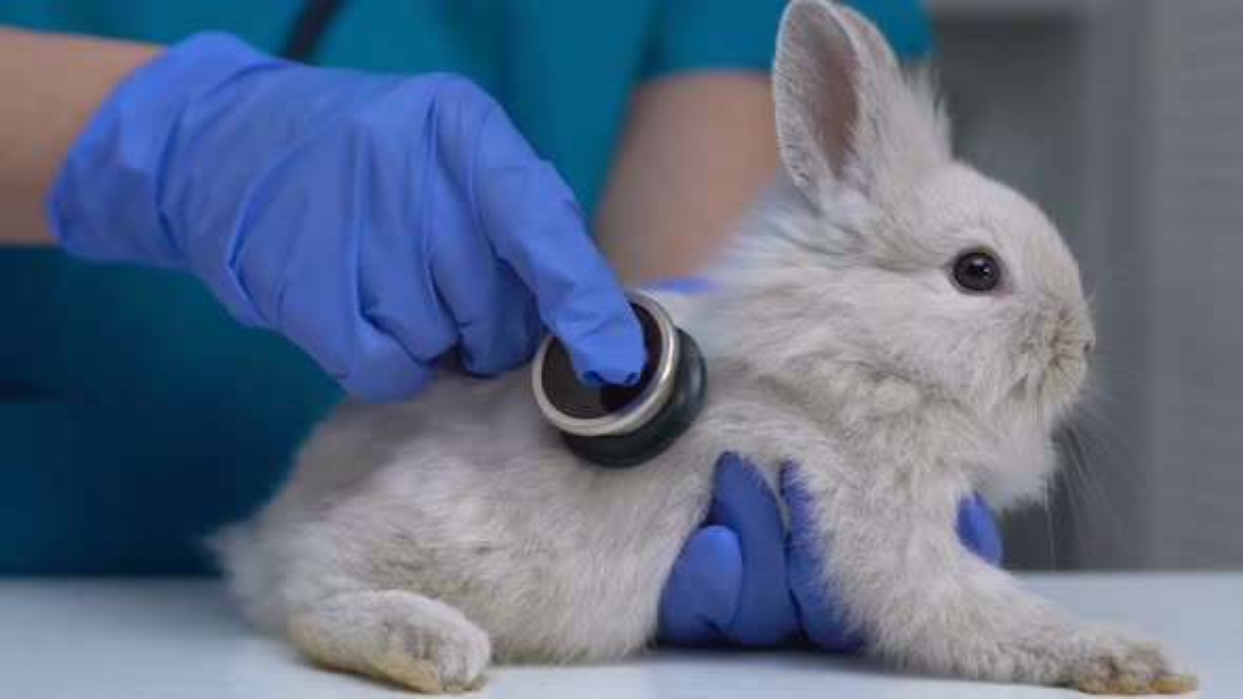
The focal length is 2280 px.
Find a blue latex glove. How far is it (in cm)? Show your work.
Position in the image: (344, 215)
Opposite edges: (87, 127), (630, 312)
Apparent size = √((630 - 87)² + (312 - 127)²) = 574 px
Physical size ≈ 16.5 cm
Depth = focal length × physical size / apparent size = 2280 × 16.5 / 574 = 65.5 cm
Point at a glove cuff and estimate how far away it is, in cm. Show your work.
Position in the image: (137, 154)
Opposite edges: (76, 255), (209, 32)
Apparent size = √((209 - 76)² + (255 - 32)²) = 260 px
Physical size ≈ 7.9 cm
Depth = focal length × physical size / apparent size = 2280 × 7.9 / 260 = 69.3 cm
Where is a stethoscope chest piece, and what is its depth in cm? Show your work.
Position in the image: (624, 407)
Opposite edges: (548, 422), (704, 365)
Apparent size = √((704 - 548)² + (422 - 365)²) = 166 px
Physical size ≈ 4.5 cm
Depth = focal length × physical size / apparent size = 2280 × 4.5 / 166 = 61.8 cm
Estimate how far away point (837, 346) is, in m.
0.638
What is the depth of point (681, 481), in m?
0.633
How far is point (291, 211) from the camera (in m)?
0.652
